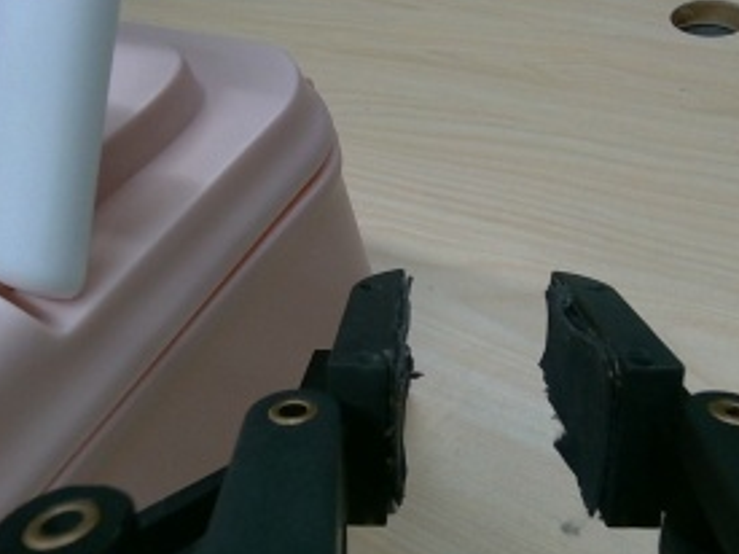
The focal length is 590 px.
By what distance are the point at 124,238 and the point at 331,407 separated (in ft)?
0.19

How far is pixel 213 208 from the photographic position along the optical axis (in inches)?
4.56

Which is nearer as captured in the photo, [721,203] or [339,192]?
[339,192]

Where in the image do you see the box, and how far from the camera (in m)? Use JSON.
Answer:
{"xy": [60, 364], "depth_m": 0.099}

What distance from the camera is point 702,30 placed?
1.265ft

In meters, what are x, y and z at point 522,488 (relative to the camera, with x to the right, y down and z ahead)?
(0.055, 0.076, 0.205)

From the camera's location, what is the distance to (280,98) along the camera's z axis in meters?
0.13

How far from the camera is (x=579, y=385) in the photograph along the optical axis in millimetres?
84

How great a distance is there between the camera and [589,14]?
1.299ft

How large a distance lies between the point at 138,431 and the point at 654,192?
0.849 feet

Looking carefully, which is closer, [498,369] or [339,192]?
[339,192]

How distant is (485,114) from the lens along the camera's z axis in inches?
13.70

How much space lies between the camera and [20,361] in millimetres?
95

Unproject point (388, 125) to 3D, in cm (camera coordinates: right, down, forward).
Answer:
(1.2, -9.3, 36.1)

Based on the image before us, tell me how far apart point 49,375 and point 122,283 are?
0.02 meters

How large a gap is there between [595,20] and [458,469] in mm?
329

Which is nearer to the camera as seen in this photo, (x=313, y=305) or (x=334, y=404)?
(x=334, y=404)

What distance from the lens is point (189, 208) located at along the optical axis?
0.369 feet
